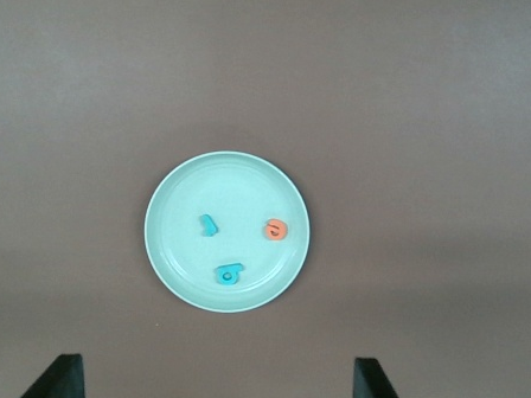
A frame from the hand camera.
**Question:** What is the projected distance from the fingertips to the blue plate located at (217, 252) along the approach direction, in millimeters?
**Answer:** approx. 410 millimeters

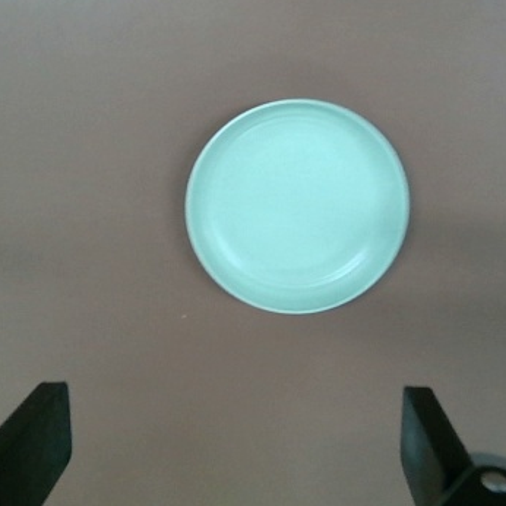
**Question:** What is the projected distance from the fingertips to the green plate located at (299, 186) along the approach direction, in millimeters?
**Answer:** approx. 366 millimeters

